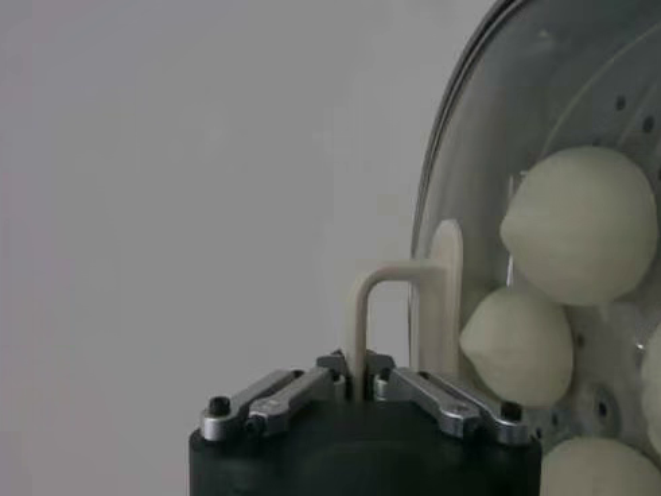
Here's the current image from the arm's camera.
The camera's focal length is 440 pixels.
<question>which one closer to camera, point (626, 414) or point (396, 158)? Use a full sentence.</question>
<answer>For point (626, 414) versus point (396, 158), closer to the camera is point (626, 414).</answer>
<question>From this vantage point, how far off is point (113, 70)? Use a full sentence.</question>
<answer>The z-distance from the camera to point (113, 70) is 48.2 centimeters.</answer>
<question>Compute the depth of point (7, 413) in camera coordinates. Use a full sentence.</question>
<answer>As far as I can tell, point (7, 413) is 47.2 centimeters from the camera.</answer>
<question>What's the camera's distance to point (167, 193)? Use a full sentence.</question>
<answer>Relative to the camera, point (167, 193) sits at a depth of 48.7 centimeters.</answer>
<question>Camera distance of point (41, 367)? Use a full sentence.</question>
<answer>The depth at point (41, 367) is 47.4 centimeters.</answer>
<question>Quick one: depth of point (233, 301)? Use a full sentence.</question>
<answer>Point (233, 301) sits 49.9 centimeters from the camera.</answer>
